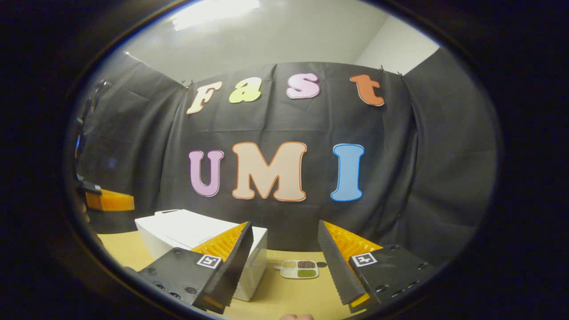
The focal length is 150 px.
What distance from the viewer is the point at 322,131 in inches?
25.73

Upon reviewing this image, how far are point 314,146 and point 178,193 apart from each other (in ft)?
2.99

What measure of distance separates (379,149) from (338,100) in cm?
35.6

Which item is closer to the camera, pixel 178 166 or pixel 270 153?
pixel 270 153

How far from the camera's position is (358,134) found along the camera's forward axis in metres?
0.62

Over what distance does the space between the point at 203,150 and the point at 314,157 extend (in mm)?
622

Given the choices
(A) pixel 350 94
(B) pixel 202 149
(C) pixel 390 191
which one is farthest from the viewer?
(B) pixel 202 149

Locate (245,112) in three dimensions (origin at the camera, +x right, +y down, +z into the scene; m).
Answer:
(-0.222, -0.317, 0.731)

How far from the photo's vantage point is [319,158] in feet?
2.11

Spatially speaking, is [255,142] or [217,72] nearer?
[255,142]

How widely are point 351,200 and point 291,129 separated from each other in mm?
483

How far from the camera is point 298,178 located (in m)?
0.65

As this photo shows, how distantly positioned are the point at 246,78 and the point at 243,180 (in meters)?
0.77

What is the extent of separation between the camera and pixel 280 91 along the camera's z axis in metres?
0.72

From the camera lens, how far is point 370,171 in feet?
1.98

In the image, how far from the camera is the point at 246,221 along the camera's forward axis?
0.67 metres

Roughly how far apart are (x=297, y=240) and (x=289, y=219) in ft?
0.47

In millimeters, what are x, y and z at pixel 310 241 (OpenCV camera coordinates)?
(127, 456, 618)

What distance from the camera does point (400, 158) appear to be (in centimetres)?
56.2

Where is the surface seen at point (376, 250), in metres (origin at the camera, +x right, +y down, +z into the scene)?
(0.063, 0.070, 0.066)

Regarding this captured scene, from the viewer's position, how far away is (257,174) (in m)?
0.68

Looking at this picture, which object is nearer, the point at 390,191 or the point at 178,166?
the point at 390,191

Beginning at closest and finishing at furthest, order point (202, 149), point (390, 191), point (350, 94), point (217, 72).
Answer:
point (390, 191), point (350, 94), point (202, 149), point (217, 72)
